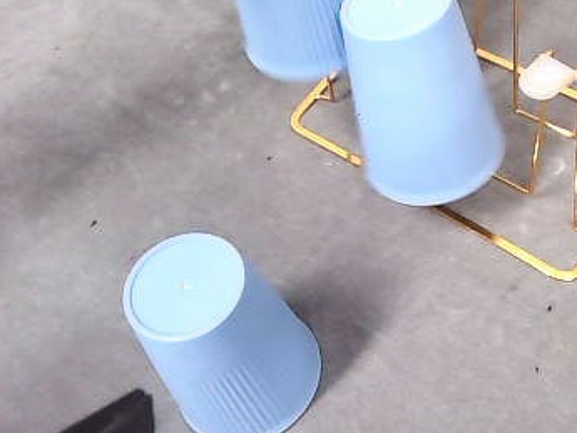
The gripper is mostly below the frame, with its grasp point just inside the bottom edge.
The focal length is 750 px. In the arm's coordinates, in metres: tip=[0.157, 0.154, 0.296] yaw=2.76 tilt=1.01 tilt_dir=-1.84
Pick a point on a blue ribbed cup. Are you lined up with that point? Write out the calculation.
Blue ribbed cup: pixel (234, 355)
Going straight down, the gripper lands: below the picture
Gap right in the picture: about -0.107 m
Gap up in the picture: about 0.109 m
Picture right, in the arm's axes = (cos(yaw), sin(yaw)) = (cos(2.76), sin(2.76)) = (-0.928, 0.372)
Picture up, in the arm's axes = (-sin(yaw), cos(yaw)) = (-0.372, -0.928)
Move = gap right * picture right + gap up * picture up = -0.107 * (-0.928, 0.372) + 0.109 * (-0.372, -0.928) = (0.059, -0.141) m
Goal = tip + move = (0.157, 0.154) + (0.059, -0.141) = (0.216, 0.013) m
Distance to move = sqrt(0.059^2 + (-0.141)^2) = 0.153 m
Lined up (within 0.02 m)? 0.153 >= 0.02, so no
